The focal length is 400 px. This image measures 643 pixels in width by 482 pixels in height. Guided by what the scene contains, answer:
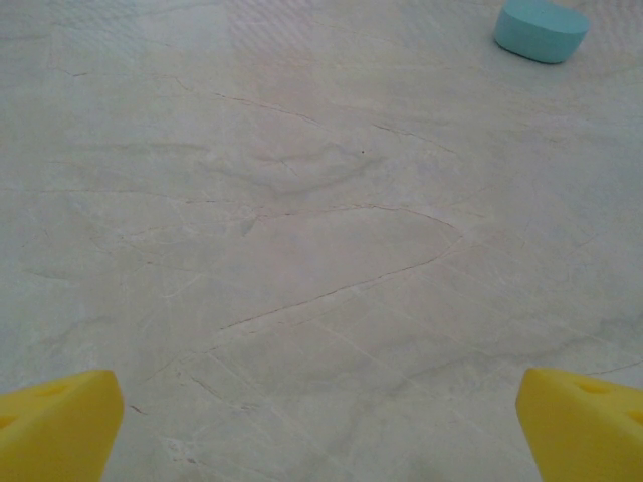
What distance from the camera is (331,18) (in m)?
0.315

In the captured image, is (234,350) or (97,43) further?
(97,43)

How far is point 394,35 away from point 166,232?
0.760ft

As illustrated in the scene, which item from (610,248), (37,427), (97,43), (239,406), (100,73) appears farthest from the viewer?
(97,43)

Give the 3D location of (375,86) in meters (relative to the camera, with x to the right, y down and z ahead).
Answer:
(0.039, -0.103, 0.260)

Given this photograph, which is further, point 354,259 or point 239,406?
point 354,259

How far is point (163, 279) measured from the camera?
171 mm

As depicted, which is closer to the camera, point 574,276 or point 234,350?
point 234,350

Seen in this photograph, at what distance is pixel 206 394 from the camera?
144 millimetres

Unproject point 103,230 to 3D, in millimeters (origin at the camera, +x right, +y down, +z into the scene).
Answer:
(-101, -6, 186)

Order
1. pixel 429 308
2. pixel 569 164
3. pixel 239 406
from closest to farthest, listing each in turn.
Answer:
pixel 239 406 < pixel 429 308 < pixel 569 164

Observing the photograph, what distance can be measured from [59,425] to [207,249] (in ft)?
0.362

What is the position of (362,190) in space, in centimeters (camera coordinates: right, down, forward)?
(2.4, -2.7, 20.5)

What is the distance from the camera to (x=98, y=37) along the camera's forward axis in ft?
0.954

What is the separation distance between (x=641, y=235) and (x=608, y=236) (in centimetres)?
1.6

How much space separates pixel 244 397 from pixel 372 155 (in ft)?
0.467

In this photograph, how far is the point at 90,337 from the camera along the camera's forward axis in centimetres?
15.5

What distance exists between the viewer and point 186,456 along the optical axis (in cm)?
13.2

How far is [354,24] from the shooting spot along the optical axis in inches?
12.15

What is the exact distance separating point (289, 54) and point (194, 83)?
72mm

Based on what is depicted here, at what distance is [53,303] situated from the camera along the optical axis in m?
0.163

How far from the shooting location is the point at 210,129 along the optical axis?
0.231 meters

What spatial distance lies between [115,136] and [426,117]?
185 mm
